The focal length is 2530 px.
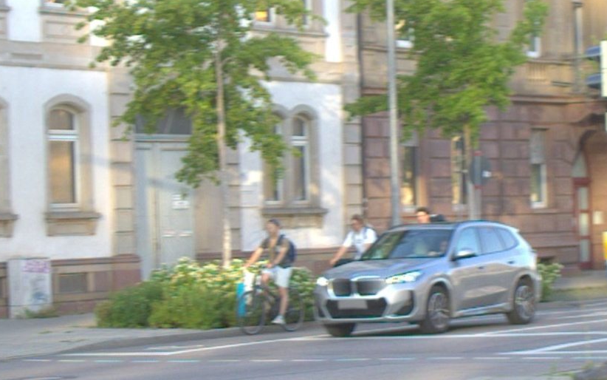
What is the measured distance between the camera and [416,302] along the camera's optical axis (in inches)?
1433

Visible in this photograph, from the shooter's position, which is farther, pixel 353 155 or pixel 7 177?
pixel 353 155

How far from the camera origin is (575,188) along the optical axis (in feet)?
202

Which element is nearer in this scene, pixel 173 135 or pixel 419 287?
pixel 419 287

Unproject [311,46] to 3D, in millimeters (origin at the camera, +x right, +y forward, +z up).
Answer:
(129, 43913, 2456)

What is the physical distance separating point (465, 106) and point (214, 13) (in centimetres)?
1060

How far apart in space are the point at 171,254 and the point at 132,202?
2.17 metres

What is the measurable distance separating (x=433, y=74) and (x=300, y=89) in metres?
3.33

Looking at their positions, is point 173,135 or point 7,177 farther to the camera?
point 173,135

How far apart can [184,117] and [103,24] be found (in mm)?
2423

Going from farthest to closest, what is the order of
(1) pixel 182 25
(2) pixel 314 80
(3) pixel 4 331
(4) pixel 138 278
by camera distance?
(2) pixel 314 80 → (4) pixel 138 278 → (1) pixel 182 25 → (3) pixel 4 331

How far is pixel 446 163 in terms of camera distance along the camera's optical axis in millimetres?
56542

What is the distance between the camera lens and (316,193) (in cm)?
5202

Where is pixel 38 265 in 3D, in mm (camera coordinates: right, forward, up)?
(-4618, 44016, -1308)

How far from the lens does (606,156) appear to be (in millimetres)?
64448

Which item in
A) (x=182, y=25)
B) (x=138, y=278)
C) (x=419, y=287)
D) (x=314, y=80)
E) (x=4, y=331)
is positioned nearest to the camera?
(x=419, y=287)

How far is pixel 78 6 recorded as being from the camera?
45.9 metres

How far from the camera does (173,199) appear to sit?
4861 centimetres

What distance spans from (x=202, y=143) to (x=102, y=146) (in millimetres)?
3681

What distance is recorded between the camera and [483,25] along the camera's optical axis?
48893 millimetres

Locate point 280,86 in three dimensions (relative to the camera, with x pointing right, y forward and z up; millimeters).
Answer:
(-397, 43593, 1762)

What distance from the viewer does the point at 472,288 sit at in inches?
1464

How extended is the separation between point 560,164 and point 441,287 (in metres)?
25.7
